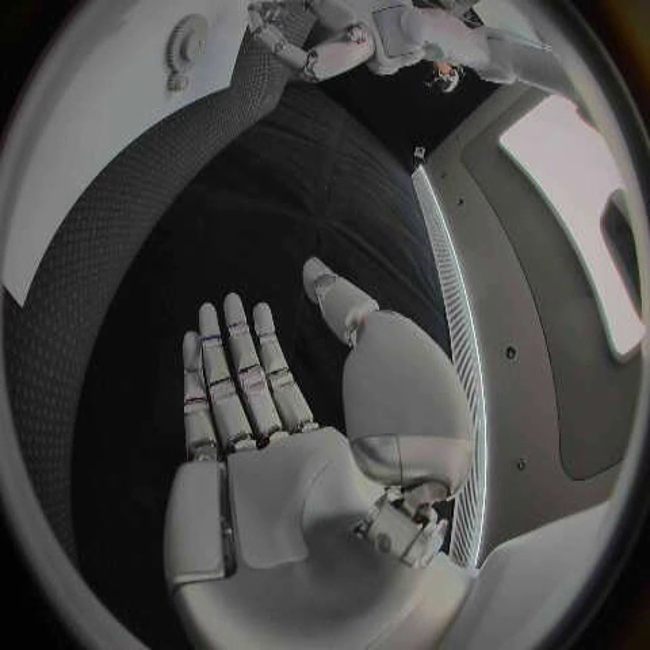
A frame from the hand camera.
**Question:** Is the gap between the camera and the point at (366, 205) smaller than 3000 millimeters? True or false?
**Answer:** True.

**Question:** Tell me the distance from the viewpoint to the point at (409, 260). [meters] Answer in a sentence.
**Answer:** Measured from the camera, the point at (409, 260) is 1.387 meters away.

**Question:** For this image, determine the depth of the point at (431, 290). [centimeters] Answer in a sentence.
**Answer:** Seen from the camera, the point at (431, 290) lies at a depth of 148.0 centimeters.

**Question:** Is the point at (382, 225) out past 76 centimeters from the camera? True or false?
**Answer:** True.

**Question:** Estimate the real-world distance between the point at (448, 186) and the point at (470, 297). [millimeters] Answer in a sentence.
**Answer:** Between the point at (448, 186) and the point at (470, 297), the distance is 1313 millimeters.

